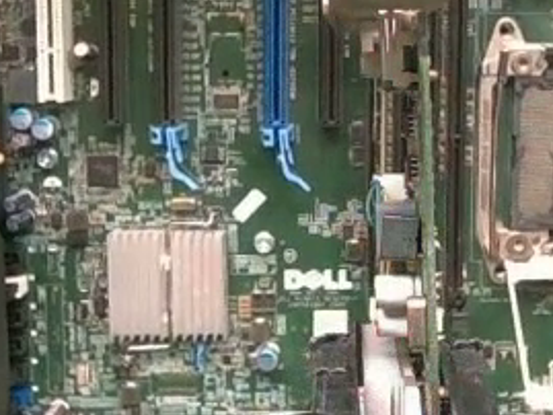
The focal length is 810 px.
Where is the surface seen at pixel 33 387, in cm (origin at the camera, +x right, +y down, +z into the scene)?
(-9.3, 6.9, 33.1)

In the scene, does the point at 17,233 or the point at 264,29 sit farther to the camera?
the point at 17,233

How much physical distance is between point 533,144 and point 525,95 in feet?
0.06

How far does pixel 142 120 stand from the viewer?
31.1 cm

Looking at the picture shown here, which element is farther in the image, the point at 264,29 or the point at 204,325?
the point at 204,325

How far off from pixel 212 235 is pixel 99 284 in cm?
4.9

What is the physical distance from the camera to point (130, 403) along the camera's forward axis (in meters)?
0.33

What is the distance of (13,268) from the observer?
1.056ft

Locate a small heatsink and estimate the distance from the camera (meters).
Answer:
(169,282), 0.316 meters

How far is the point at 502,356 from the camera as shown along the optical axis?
0.32 metres

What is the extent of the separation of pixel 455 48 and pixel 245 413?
0.539 feet

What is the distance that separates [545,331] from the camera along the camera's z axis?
0.32 meters

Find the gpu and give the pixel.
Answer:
(401, 245)

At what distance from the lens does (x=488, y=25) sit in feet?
0.98

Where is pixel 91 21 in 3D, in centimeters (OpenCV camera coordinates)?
(-6.9, -7.0, 30.5)

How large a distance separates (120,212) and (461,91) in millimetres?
138

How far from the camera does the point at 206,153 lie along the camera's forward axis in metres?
0.31

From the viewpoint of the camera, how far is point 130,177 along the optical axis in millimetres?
315
